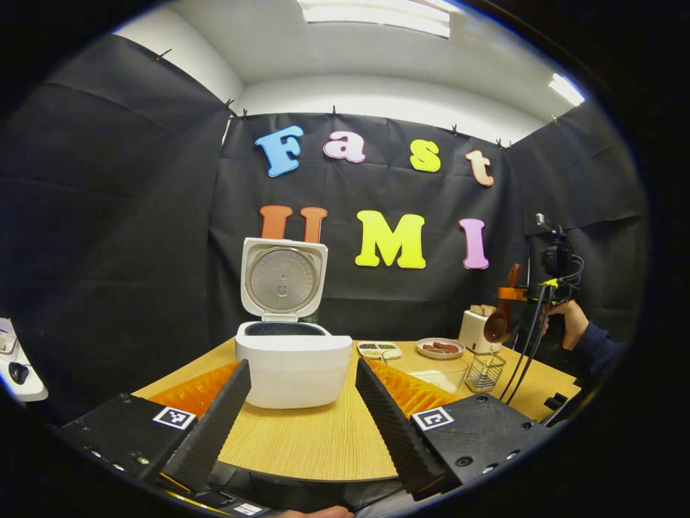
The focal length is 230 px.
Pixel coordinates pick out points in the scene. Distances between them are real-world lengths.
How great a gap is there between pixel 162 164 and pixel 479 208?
1611 mm

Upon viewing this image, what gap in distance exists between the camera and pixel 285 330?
1.891ft

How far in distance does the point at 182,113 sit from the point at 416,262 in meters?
1.44

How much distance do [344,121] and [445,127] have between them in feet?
2.40

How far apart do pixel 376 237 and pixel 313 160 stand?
57.5 centimetres

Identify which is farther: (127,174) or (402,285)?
(402,285)

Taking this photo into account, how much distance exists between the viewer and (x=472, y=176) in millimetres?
1150

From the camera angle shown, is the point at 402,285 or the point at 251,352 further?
the point at 402,285

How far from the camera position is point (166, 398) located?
65 millimetres

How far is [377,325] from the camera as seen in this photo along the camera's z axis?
3.366ft

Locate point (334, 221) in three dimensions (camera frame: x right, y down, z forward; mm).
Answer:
(-48, -205, 1105)

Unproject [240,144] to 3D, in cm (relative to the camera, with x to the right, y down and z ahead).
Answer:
(-58.3, -76.8, 108.5)

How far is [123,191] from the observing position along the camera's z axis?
50.1 cm

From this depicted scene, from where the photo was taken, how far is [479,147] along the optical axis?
1164 millimetres

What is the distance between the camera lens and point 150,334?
63.7 centimetres

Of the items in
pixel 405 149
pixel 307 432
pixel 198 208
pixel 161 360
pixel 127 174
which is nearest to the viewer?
pixel 307 432

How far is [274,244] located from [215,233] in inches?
27.30

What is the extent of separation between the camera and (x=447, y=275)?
1073 mm

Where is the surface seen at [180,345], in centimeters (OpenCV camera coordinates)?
(-75.6, 46.9, 79.7)

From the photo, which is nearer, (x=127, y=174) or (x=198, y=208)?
(x=127, y=174)

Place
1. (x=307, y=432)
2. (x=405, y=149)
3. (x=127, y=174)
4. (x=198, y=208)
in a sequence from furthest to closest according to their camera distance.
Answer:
(x=405, y=149), (x=198, y=208), (x=127, y=174), (x=307, y=432)

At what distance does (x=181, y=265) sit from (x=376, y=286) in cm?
91.6

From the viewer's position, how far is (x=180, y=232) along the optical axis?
83.1 cm
